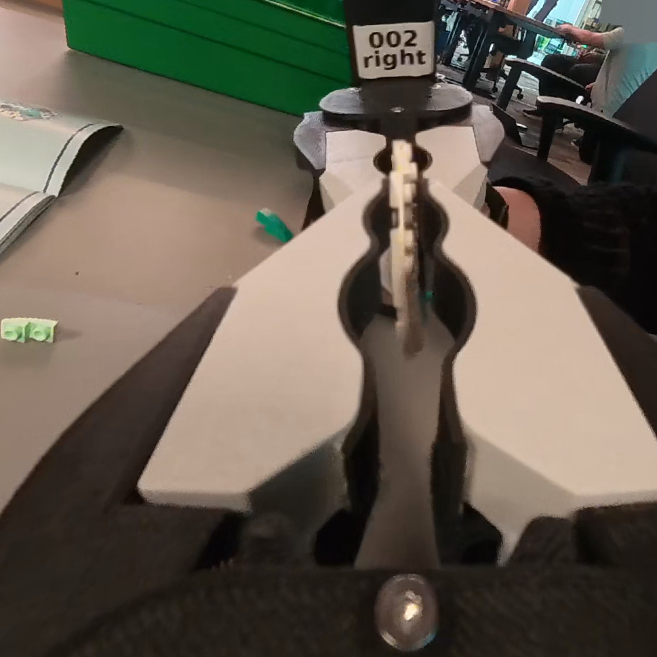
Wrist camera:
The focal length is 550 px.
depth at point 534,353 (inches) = 3.2
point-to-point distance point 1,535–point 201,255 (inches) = 9.3
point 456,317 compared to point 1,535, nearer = point 1,535
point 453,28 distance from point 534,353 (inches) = 197.3
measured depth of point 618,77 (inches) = 140.8
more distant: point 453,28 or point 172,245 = point 453,28
